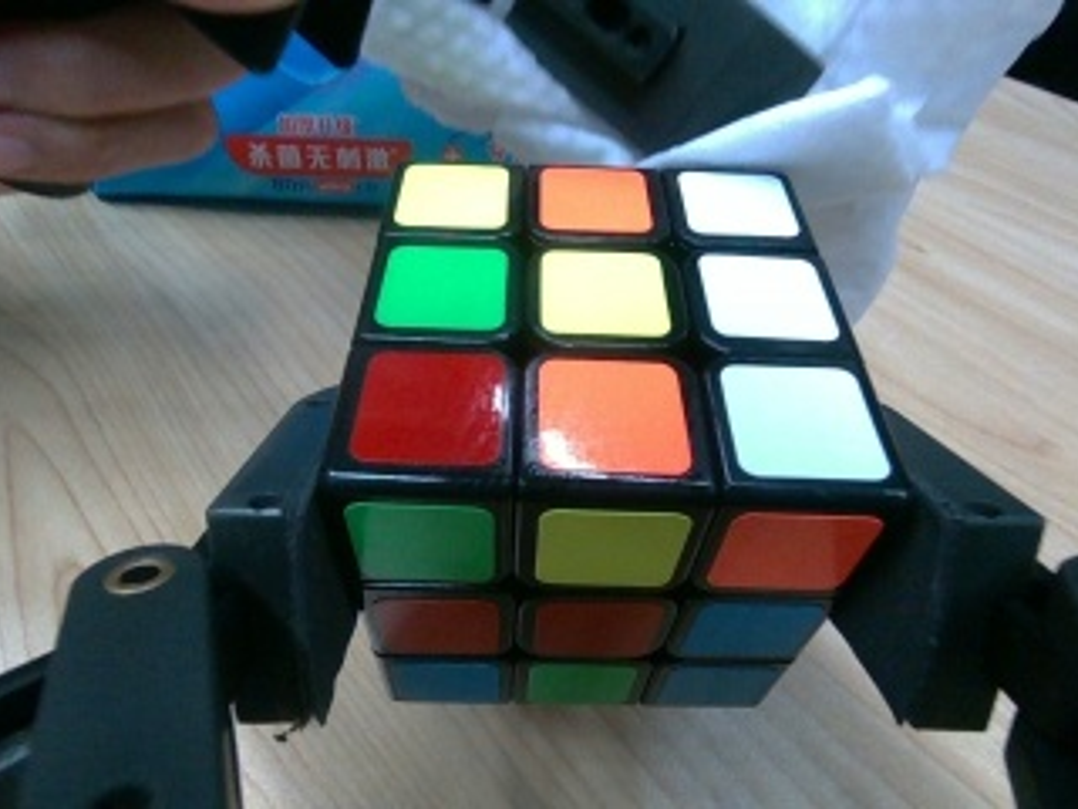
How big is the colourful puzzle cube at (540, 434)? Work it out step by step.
Physical size ≈ 5.5 cm
Edges: (335, 434), (884, 434)
Size in pixels = 884 − 335 = 549 px
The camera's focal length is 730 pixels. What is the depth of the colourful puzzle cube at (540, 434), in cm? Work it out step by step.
Depth = focal length × physical size / size in pixels = 730 × 5.5 / 549 = 7.3 cm
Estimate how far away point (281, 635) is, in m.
0.071
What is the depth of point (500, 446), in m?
0.072
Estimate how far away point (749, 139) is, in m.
0.100
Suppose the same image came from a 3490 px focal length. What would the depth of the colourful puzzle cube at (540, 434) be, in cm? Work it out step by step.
Depth = focal length × physical size / size in pixels = 3490 × 5.5 / 549 = 35.0 cm
